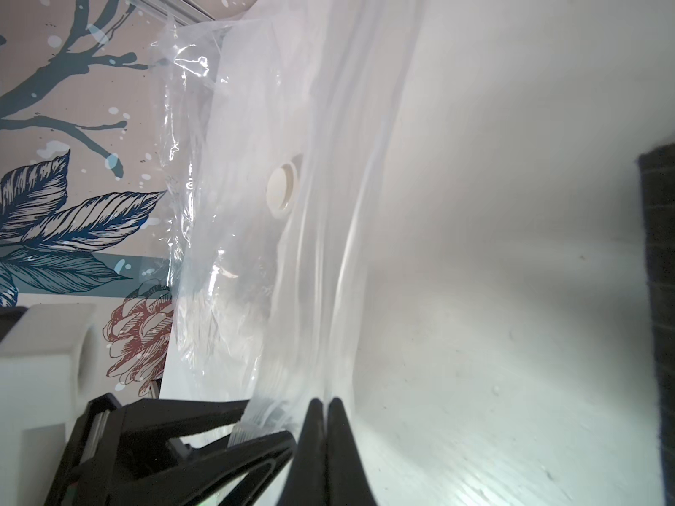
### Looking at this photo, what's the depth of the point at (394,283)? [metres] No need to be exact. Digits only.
0.18

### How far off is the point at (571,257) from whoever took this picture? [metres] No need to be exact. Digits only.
0.12

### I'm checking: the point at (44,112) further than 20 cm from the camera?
Yes

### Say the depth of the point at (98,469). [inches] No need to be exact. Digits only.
4

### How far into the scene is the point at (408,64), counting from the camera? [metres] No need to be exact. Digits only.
0.19

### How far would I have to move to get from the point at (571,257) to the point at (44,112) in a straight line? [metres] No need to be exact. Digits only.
0.70

